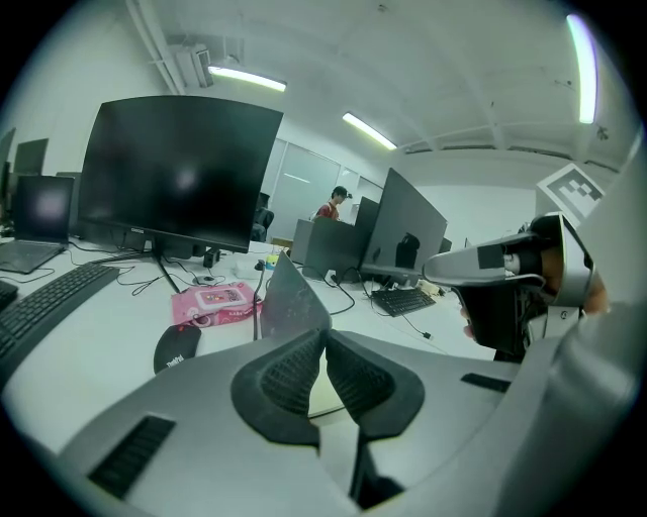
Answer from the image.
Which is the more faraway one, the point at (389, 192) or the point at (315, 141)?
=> the point at (315, 141)
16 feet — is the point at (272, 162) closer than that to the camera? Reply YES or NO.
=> YES
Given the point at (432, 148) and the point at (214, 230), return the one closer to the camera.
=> the point at (214, 230)
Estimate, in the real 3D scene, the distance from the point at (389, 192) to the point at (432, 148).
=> 14.4 feet
